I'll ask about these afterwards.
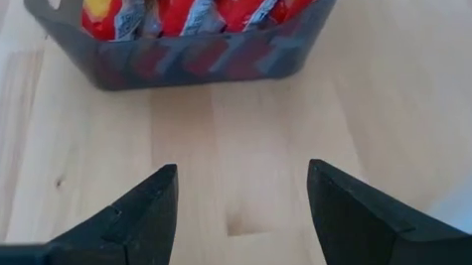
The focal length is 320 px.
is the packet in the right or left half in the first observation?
Left.
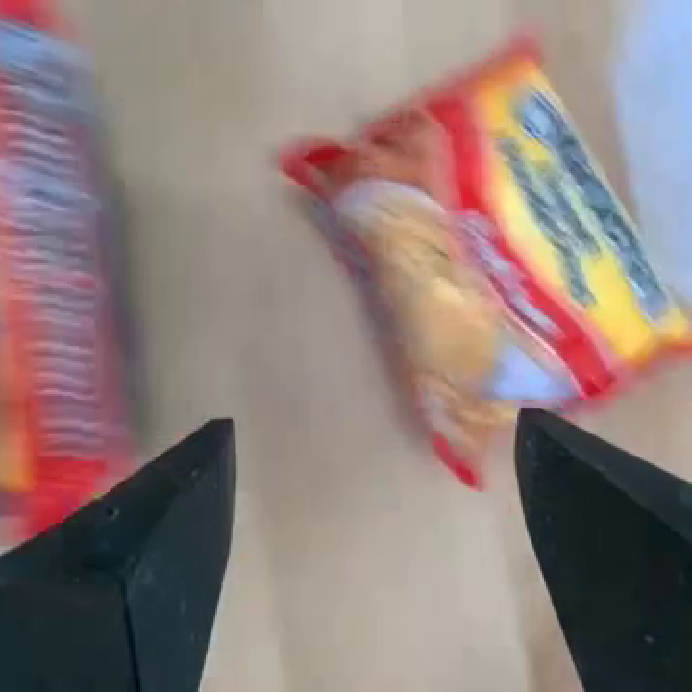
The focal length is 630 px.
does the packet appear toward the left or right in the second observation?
Right.
